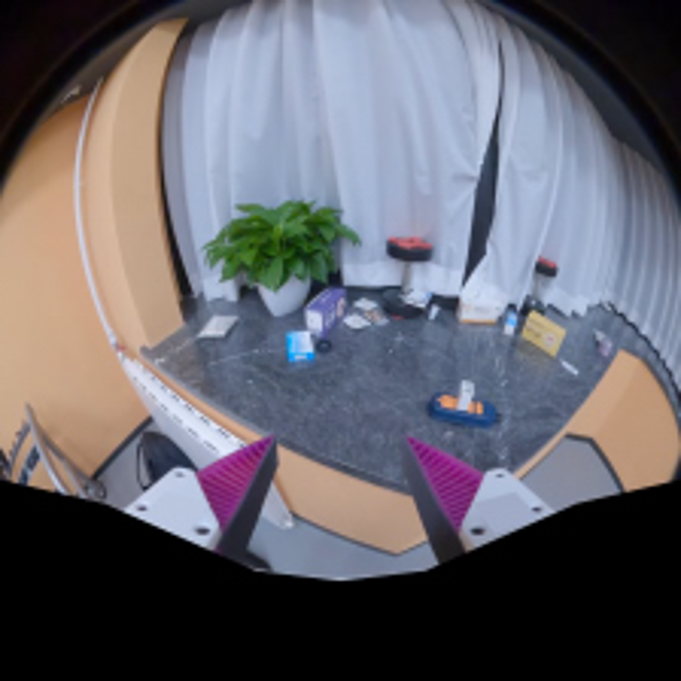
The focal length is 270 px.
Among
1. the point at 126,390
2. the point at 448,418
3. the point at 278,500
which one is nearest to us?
the point at 448,418

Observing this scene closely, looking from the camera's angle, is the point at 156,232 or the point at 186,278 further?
the point at 186,278

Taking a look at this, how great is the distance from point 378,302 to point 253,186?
0.67 metres

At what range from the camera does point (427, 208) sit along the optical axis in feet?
2.56

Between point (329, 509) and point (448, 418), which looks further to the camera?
point (329, 509)

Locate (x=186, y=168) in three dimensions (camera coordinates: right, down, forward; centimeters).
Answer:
(-56.5, -62.7, 69.3)

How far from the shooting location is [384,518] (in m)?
0.72

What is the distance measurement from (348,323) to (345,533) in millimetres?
1008

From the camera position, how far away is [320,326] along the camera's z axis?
0.83 m

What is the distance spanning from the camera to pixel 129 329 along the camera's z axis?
0.82 metres

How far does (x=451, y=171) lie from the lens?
64.7 centimetres

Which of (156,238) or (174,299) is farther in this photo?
(174,299)

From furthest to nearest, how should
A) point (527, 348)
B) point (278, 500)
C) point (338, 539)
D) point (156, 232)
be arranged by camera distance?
point (338, 539) → point (278, 500) → point (527, 348) → point (156, 232)

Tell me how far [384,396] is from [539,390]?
0.50 metres

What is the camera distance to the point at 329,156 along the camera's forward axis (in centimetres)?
70.2

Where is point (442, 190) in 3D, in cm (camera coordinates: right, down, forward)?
(32.0, -47.1, 69.8)

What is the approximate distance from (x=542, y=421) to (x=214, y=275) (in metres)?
1.28

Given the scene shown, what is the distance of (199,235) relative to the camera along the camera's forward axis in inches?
33.67

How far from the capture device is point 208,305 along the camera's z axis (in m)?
1.04

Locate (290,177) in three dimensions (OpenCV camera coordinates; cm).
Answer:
(-19.0, -60.7, 85.5)

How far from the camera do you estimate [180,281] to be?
1.10m

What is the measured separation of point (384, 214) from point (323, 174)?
0.836ft

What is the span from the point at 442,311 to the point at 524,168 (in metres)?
0.67
